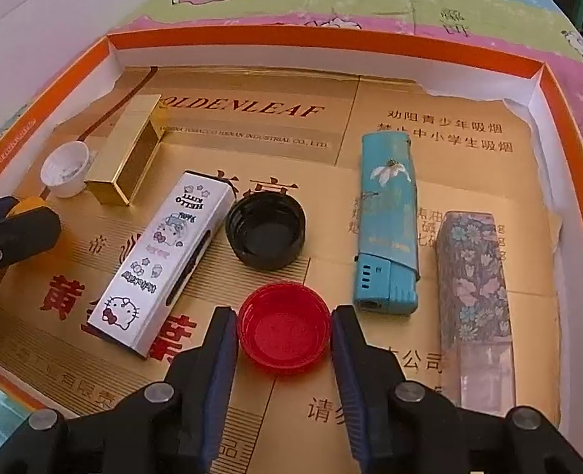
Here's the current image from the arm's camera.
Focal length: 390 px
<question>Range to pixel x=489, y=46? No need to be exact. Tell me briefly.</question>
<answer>Relative to the camera, pixel x=489, y=46 sits at a depth of 25 centimeters.</answer>
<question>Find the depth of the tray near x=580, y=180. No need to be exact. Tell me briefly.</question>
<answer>The tray near x=580, y=180 has a depth from the camera of 13 centimeters.</answer>
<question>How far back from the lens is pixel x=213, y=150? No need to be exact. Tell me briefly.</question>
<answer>The range from the camera to pixel x=213, y=150 is 19 centimeters.</answer>
